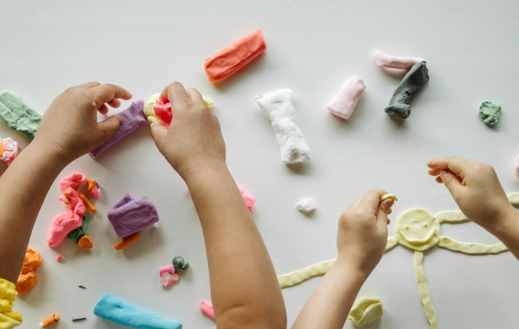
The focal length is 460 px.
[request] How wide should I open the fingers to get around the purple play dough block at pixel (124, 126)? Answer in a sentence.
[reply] I'd say 1.9 cm.
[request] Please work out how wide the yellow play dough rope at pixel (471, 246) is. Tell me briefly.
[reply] 0.9 cm wide.
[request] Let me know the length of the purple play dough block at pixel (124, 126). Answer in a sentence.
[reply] My estimate is 7.3 cm.
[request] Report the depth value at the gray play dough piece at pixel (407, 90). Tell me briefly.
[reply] 44.4 cm, roughly.
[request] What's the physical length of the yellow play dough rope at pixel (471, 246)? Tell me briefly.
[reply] Somewhere around 6.6 cm.
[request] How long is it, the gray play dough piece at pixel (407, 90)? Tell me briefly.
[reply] Estimated 6.1 cm.
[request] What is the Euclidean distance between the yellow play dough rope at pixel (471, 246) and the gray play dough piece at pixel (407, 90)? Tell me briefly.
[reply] About 16.0 cm, straight-line.
